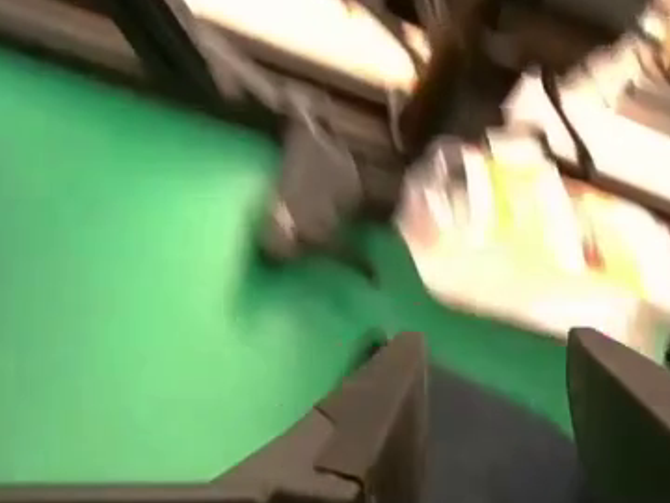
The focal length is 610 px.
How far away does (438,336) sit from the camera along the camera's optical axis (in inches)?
11.32

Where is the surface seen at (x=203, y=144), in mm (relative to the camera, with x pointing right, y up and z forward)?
(-63, 53, 318)

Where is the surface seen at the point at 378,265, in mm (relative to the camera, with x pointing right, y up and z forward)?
(23, -7, 305)

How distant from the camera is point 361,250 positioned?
12.13 inches

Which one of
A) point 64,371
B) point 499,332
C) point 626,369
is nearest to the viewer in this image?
point 626,369

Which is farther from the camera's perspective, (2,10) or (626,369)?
(2,10)

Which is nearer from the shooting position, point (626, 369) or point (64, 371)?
point (626, 369)

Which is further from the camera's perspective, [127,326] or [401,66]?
[401,66]

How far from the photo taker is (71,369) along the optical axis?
22.0 centimetres

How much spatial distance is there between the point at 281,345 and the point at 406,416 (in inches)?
6.91

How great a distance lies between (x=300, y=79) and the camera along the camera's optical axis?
36.8cm

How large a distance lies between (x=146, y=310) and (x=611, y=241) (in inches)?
9.24

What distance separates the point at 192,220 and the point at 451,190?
12.8cm

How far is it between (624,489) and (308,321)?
0.197m

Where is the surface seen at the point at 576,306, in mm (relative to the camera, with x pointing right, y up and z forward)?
(125, -28, 298)

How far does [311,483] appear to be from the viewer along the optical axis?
5.8 centimetres

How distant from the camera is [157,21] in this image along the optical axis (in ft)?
0.916

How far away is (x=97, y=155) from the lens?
28.9cm

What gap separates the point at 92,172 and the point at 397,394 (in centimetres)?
23.6

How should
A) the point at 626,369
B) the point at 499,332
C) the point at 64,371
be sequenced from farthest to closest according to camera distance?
the point at 499,332, the point at 64,371, the point at 626,369

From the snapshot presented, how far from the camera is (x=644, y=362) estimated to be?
3.30 inches

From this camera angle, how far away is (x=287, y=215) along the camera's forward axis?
0.267m

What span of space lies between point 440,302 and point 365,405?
9.24 inches
